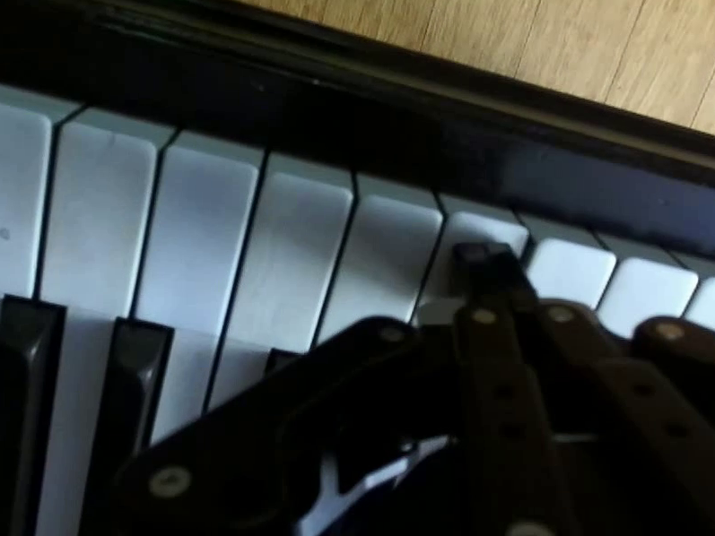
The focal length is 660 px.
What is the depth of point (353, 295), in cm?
16.4
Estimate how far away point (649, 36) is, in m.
0.84
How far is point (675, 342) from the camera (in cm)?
11.6
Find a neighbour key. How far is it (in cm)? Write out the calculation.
Pixel: (570, 271)
Opposite edges: (528, 254), (610, 277)
Size in the image = √((610 − 528)² + (277 − 254)²) = 85 px
Physical size ≈ 2.2 cm
Depth = focal length × physical size / size in the image = 660 × 2.2 / 85 = 17.1 cm
